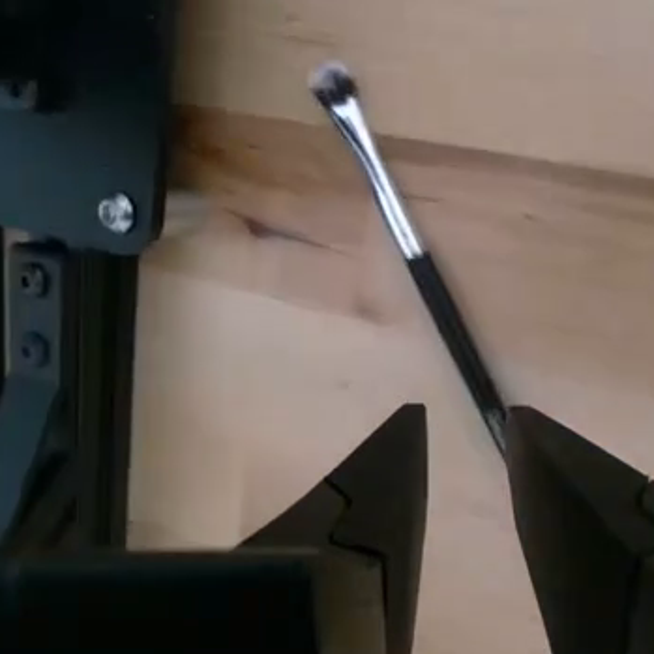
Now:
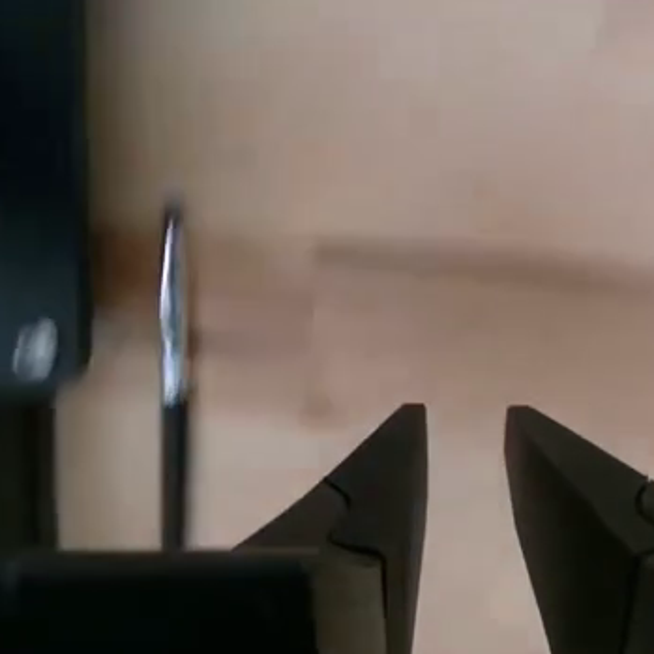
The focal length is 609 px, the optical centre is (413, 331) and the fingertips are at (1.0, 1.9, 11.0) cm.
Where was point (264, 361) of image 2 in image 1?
[326, 254]
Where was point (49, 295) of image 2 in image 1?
[130, 173]
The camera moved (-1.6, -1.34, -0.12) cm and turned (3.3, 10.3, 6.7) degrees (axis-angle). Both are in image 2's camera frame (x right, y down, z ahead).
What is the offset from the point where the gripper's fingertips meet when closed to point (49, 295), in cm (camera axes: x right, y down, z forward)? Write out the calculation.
Same point in image 1: (130, 173)
Lens distortion: small
With the camera's turn undone = (130, 173) rotated by (-3.3, -10.3, -6.7) degrees = (-29, 239)
Disparity in x = -29 - 49 = -78 px
Pixels from centre = -29 - 413 = -442 px
Depth = (focal length · move right - pixels from centre · move ahead) / disparity = (609 · (-1.6) - (-442) · (-0.12)) / (-78) = (-974.4 - 53.04) / (-78) = -1027.44 / (-78) = 13.2 cm
Right of the camera = (x - centre x) · depth / focal length = (49 - 413) · 13.2 / 609 = -7.9 cm
Down from the camera = (y - centre y) · depth / focal length = (295 - 331) · 13.2 / 609 = -0.8 cm
Offset = (right, down, depth) - fingertips = (-7.9, -0.8, 13.2) - (1.0, 1.9, 11.0) = (-8.9, -2.7, 2.2) cm
Between the fingers? no
